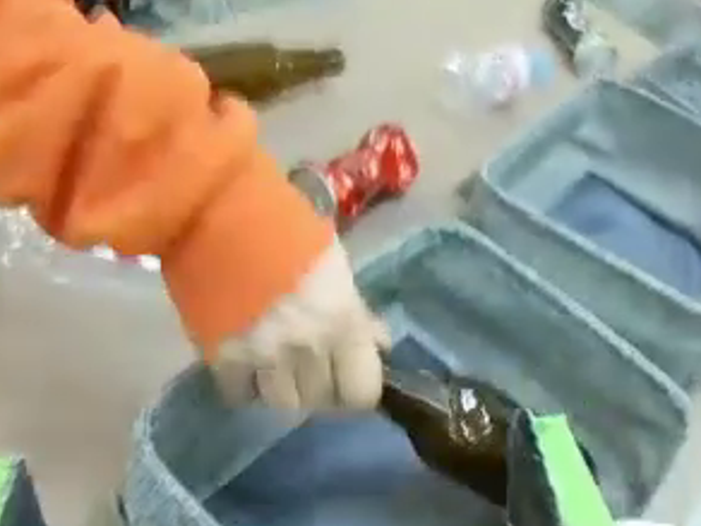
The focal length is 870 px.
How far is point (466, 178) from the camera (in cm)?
73.7
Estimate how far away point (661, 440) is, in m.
0.492
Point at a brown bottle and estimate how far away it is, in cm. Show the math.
Pixel: (255, 70)
Endpoints: (264, 42), (264, 102)
Size in the image = 102 − 42 = 60 px
True size ≈ 5.2 cm
Depth = focal length × true size / size in the image = 870 × 5.2 / 60 = 75.4 cm
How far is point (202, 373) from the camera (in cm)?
42.1
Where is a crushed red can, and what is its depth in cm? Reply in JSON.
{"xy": [378, 169], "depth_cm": 65.1}
